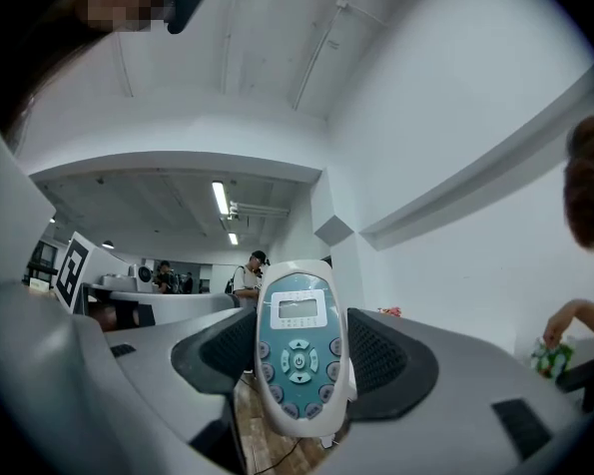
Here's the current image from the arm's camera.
[request] Looking at this photo, what's the depth of the surface at x=186, y=253?
[reply] Approximately 5.04 m
[request] Please report the distance between the lens and the surface at x=307, y=158.
[reply] Approximately 1.36 m
[request] Not the pixel distance, the real one: how far is the surface at x=253, y=211 from the surface at x=425, y=286?
[reply] Approximately 3.26 m
[request] Which has more distance from the camera: the surface at x=281, y=119 or the surface at x=425, y=286?
[reply] The surface at x=281, y=119
[request] the depth at the surface at x=276, y=117?
[reply] Approximately 1.45 m
